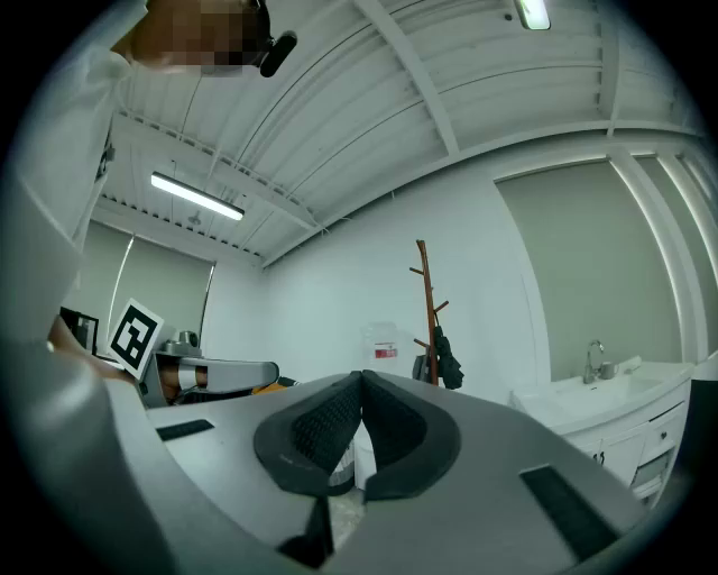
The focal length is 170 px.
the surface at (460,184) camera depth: 133.1 cm
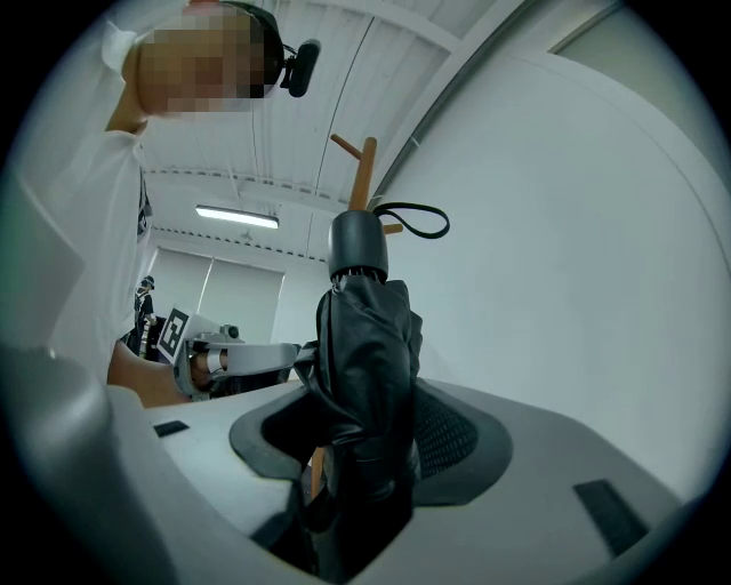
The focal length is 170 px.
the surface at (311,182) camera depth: 178.6 cm
